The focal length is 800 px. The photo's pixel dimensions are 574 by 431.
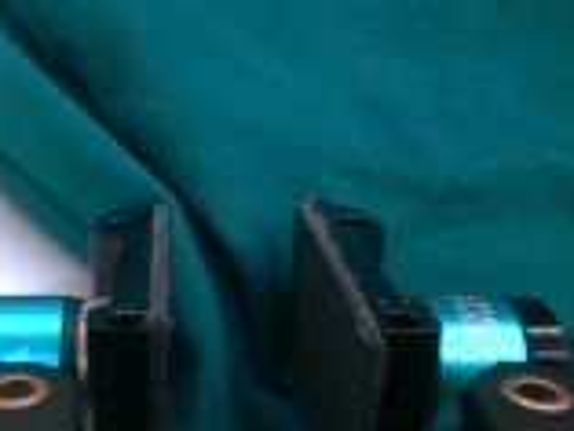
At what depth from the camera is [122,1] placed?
0.389 ft

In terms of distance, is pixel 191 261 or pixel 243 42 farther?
pixel 243 42

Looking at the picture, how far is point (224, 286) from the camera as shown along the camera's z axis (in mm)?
100

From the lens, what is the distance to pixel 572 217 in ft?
0.363

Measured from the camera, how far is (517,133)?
4.65 inches

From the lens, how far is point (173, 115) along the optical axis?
4.24 inches

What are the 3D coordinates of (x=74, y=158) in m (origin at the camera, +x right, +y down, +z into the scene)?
(-0.028, -0.007, 0.102)

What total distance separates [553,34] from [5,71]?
8.6cm

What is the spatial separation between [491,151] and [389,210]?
0.060ft

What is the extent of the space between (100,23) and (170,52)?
0.013 meters

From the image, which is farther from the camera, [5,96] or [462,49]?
[462,49]

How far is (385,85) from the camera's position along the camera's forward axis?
12.0 cm

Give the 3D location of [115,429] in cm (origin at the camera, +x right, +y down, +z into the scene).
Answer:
(-1.6, 2.0, 7.1)

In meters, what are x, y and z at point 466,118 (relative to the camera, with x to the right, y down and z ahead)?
(0.025, -0.014, 0.119)

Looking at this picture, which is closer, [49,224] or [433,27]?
[49,224]

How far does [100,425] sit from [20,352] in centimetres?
1.2

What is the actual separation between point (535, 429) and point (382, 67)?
0.222 feet

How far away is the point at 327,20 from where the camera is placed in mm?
127

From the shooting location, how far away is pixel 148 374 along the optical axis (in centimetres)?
7.0

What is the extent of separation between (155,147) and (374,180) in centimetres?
2.9

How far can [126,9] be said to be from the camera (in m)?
0.118
